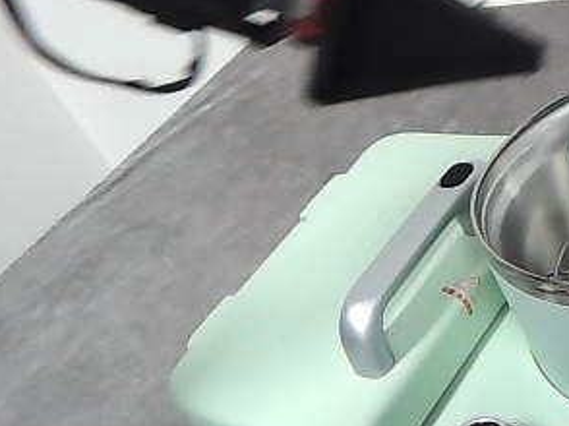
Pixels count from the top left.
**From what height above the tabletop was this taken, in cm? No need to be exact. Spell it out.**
thirty-nine centimetres

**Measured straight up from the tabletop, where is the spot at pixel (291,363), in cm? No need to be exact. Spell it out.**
nine centimetres

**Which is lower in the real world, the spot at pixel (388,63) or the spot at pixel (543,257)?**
the spot at pixel (543,257)

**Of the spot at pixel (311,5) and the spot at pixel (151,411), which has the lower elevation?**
the spot at pixel (151,411)

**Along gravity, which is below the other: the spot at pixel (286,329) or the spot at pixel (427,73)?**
the spot at pixel (286,329)

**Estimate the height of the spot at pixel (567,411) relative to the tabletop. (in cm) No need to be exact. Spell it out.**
five centimetres

